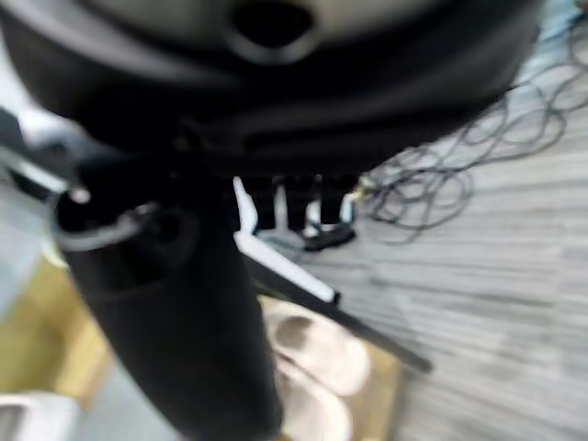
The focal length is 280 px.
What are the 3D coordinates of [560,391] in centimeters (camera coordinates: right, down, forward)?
(44.2, 27.0, 43.8)

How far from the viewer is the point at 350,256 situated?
2.874 ft

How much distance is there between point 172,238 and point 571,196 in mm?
777

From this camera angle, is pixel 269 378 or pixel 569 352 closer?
pixel 269 378

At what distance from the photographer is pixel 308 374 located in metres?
0.453

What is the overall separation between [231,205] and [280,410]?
0.240 ft

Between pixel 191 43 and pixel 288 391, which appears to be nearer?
pixel 191 43

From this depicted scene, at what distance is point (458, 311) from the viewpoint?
1.962 feet

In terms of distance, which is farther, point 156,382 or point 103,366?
point 103,366

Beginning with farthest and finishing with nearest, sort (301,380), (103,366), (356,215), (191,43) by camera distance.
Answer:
(356,215)
(301,380)
(103,366)
(191,43)

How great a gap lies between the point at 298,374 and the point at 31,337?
390 mm

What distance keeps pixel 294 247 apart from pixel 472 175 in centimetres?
63.0

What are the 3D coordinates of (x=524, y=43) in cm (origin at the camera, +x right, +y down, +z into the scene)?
(4.4, -3.5, 5.1)

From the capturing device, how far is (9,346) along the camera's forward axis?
360 millimetres

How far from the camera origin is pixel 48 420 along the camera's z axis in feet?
0.706

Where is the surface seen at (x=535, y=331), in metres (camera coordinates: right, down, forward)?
(0.445, 0.189, 0.497)

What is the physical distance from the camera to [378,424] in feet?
1.754

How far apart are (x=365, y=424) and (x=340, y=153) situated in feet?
2.105

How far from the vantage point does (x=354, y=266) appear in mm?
850

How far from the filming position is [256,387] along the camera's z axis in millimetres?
76

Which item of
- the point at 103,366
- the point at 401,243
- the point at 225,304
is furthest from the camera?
the point at 401,243

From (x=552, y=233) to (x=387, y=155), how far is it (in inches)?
27.33

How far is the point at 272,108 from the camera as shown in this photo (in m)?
0.051
